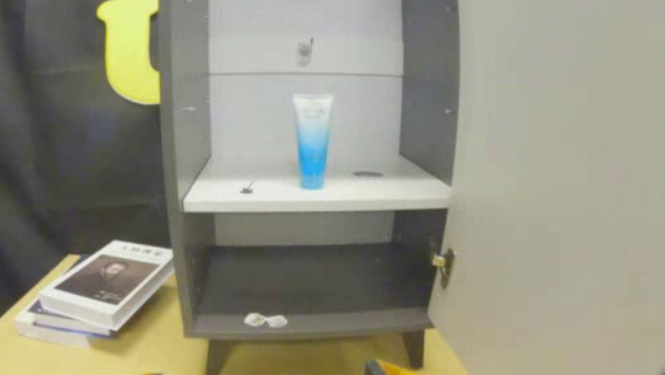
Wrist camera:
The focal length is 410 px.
How far off is the spot at pixel [18, 178] from whoever took this picture?
Approximately 90.7 cm.

Estimate the real-world distance between the spot at pixel [424, 177] and the spot at pixel [203, 243].
Approximately 38.9 cm.

What distance is the spot at pixel [78, 181] from the camera at?
Approximately 96.6 cm.

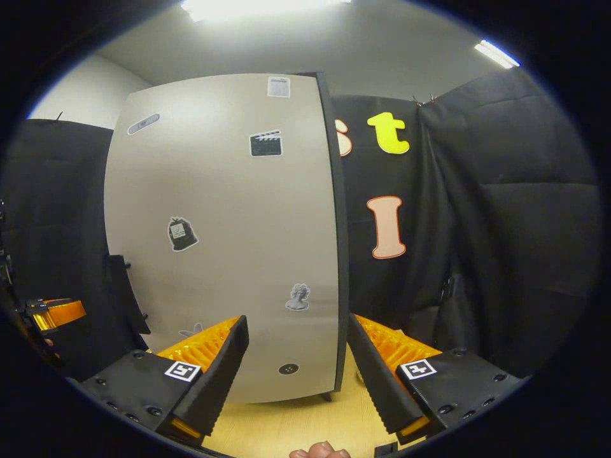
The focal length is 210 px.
How far off is the spot at pixel [285, 133] from whoever took this picture?
Approximately 25.1 cm.

Estimate the real-world distance between the spot at pixel [450, 301] and the spot at pixel [415, 262].
Approximately 28.0 cm.

What distance is the spot at pixel [384, 124] from the camera at?
Approximately 81.7 cm.

